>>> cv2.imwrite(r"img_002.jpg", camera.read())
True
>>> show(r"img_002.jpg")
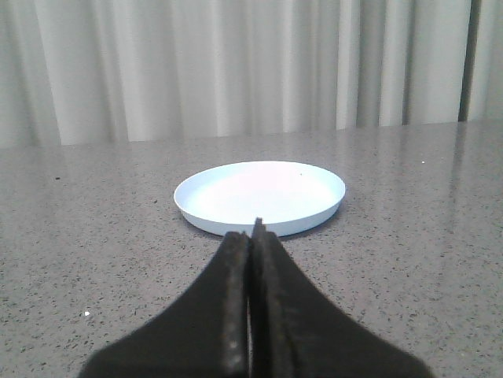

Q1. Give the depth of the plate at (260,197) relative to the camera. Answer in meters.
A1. 0.446 meters

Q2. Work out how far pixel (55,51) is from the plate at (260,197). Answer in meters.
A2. 0.486 meters

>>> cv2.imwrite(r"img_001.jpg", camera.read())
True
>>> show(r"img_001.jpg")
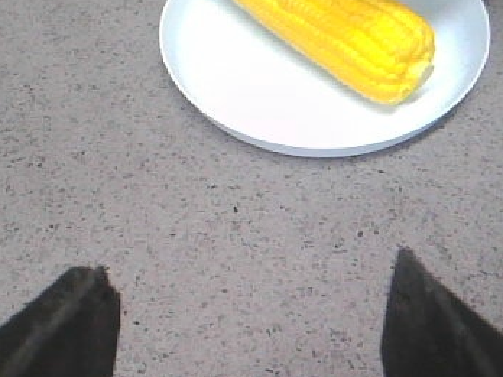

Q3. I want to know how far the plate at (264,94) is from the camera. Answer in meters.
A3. 0.388 meters

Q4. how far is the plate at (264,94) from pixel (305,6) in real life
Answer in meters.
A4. 0.053 meters

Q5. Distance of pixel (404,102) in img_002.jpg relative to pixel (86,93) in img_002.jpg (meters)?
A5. 0.613 meters

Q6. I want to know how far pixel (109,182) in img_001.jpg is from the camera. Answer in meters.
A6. 0.364 meters

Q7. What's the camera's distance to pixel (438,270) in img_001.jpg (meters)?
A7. 0.327 meters

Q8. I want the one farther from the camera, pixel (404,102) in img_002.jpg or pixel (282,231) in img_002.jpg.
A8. pixel (404,102) in img_002.jpg

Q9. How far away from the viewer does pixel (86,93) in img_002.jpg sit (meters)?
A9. 0.713 meters

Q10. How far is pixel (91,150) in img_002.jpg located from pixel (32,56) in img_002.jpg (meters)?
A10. 0.196 meters

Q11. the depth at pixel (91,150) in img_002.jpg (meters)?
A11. 0.701 meters

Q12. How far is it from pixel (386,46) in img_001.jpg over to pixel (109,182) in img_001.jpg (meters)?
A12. 0.156 meters

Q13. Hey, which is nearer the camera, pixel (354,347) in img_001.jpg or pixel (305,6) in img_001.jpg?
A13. pixel (354,347) in img_001.jpg

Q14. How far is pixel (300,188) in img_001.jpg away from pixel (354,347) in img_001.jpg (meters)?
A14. 0.086 meters

